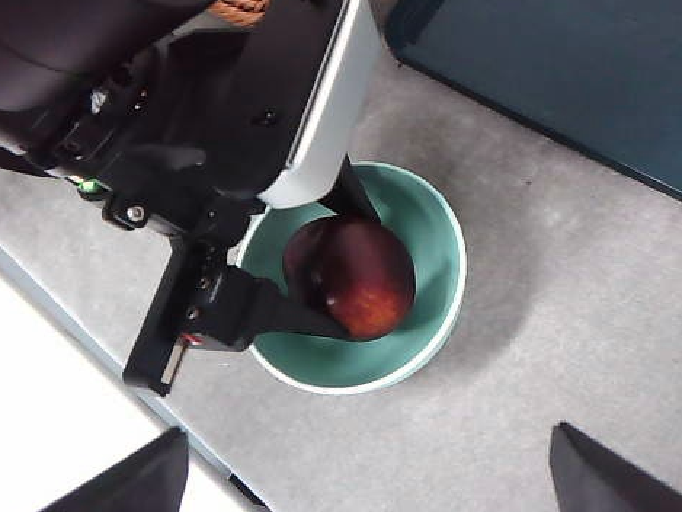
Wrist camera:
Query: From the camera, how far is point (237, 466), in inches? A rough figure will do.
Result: about 14 in
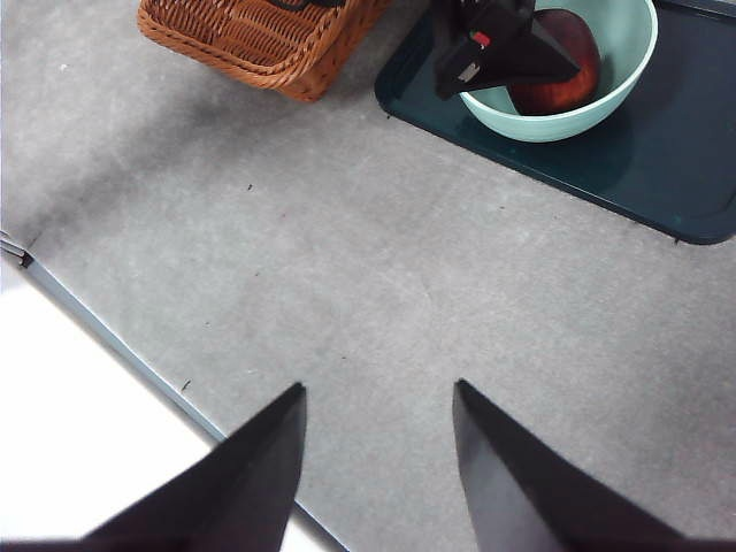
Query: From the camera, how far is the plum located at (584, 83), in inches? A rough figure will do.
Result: about 12 in
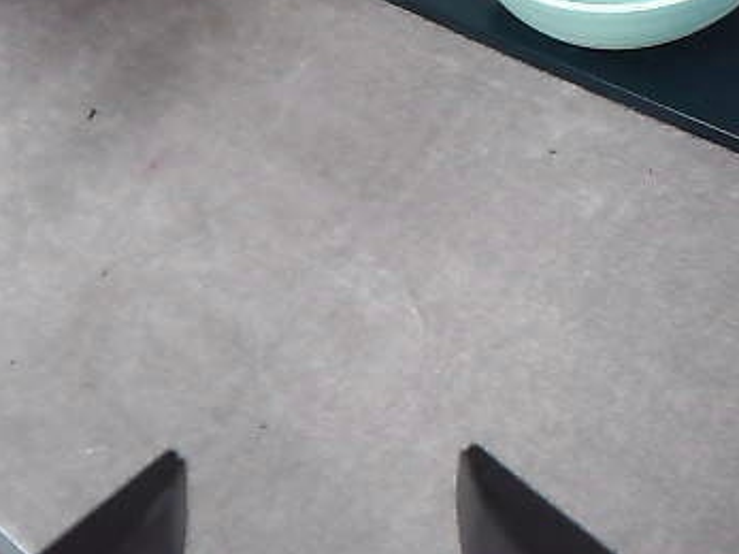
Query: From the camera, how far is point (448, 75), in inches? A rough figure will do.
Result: about 15 in
